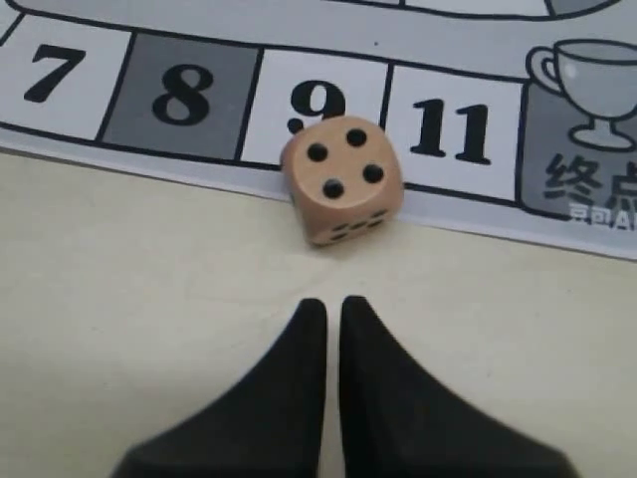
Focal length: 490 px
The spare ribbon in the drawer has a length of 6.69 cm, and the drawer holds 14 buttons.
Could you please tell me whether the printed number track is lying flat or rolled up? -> Lying flat
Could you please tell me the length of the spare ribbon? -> 6.69 cm
So how far away from us is the trophy finish square at (587, 139) in this picture? -> ~16.4 centimeters.
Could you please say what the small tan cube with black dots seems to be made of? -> It seems to be made of wood.
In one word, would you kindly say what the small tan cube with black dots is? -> Die
The surface at (220, 140) or the die at (340, 179), which one's closer? -> The die at (340, 179).
For this image, determine the depth of the surface at (564, 144). -> ~16.4 centimeters.
depth of the surface at (228, 342) -> ~14.3 centimeters.
